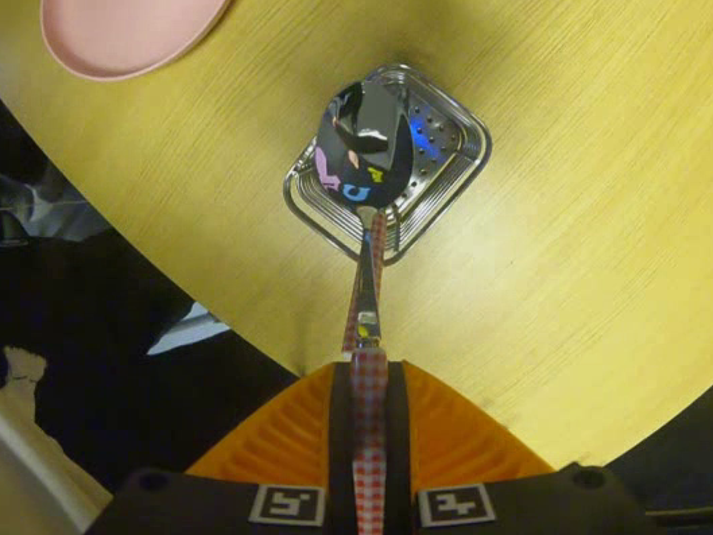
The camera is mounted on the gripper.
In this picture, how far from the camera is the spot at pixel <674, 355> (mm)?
332 millimeters
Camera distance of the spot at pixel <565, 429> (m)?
0.367 meters
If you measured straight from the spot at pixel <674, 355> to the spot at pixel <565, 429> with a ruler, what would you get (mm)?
131 millimeters
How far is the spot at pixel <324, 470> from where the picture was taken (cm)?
9.0 centimeters
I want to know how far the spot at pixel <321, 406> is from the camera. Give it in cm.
12.3 centimeters
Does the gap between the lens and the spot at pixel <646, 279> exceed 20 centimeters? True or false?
True
